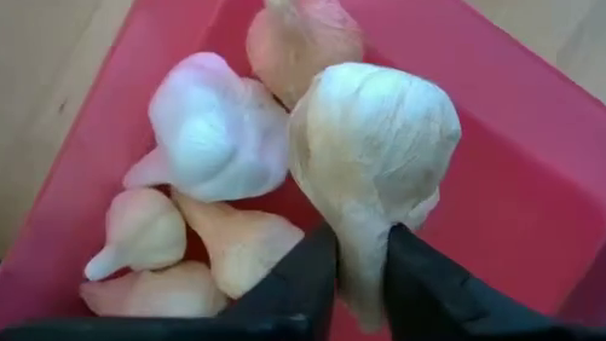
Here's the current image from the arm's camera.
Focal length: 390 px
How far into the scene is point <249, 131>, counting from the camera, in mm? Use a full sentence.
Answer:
The depth at point <249, 131> is 145mm.
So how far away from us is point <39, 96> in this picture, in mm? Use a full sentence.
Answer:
By my estimate, point <39, 96> is 171mm from the camera.
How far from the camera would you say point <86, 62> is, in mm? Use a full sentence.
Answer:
Seen from the camera, point <86, 62> lies at a depth of 171mm.
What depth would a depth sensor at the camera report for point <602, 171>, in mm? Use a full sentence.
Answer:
Point <602, 171> appears at a camera distance of 216mm.
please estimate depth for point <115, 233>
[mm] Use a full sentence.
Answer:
Seen from the camera, point <115, 233> lies at a depth of 157mm.
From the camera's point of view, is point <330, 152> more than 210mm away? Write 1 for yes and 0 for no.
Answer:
0
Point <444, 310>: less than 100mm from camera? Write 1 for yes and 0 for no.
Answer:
1
